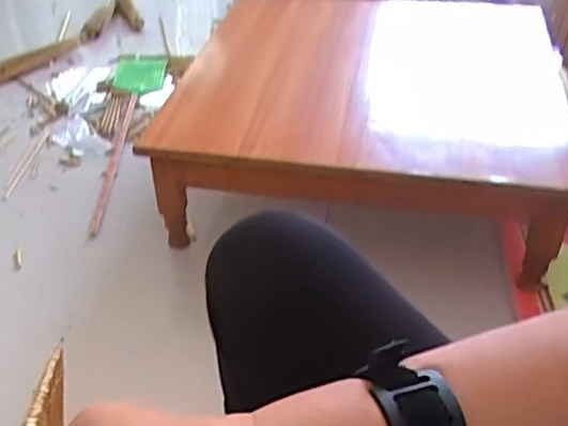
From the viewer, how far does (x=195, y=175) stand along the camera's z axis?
1038 mm

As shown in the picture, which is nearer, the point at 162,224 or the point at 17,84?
the point at 162,224

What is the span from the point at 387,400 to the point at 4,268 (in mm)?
989

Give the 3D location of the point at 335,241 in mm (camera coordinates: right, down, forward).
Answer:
(37, 20, 455)

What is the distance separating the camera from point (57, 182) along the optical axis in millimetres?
1298

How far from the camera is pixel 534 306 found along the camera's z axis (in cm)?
112.4

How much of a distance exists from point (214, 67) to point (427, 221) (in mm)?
437

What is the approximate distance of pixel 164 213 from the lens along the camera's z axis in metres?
1.103

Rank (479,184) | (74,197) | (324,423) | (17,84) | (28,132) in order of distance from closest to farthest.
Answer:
(324,423), (479,184), (74,197), (28,132), (17,84)

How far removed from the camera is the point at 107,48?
1.757m

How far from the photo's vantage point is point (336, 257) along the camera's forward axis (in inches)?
17.80

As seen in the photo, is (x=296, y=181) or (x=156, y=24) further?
(x=156, y=24)

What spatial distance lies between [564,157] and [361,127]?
315 mm

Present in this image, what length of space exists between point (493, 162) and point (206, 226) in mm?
501

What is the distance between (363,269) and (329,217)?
2.061ft

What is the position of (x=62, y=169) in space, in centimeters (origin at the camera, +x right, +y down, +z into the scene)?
(-47.4, -9.3, 132.7)

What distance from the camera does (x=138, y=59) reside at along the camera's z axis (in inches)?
67.30

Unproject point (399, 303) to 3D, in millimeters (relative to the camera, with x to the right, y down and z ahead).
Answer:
(83, 65, 454)

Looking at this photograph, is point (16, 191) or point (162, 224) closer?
point (162, 224)

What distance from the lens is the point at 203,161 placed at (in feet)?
3.308

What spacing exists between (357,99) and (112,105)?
2.375ft

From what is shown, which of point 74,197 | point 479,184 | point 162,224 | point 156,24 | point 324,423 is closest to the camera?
point 324,423

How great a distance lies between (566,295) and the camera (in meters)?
1.102
